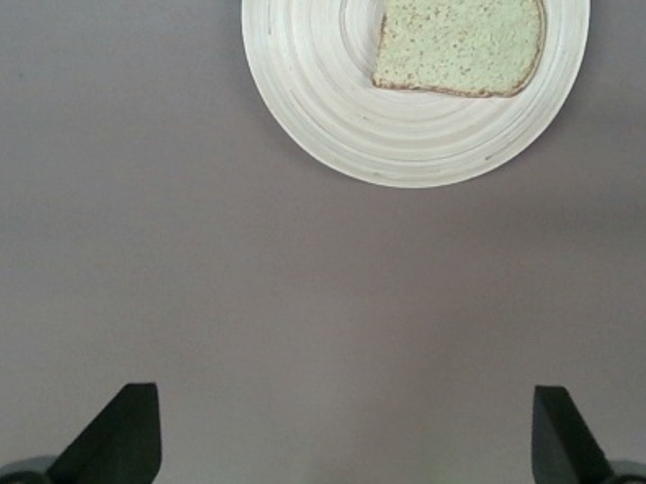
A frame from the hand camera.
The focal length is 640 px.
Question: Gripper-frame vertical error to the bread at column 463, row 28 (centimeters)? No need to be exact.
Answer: Move 16 cm up.

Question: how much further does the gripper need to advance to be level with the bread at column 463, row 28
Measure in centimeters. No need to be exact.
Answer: 41 cm or so.

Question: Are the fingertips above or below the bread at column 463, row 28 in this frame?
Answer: The fingertips appear below the bread at column 463, row 28 in the frame.

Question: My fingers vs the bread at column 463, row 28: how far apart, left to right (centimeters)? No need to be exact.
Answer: Best guess: 8 cm right.

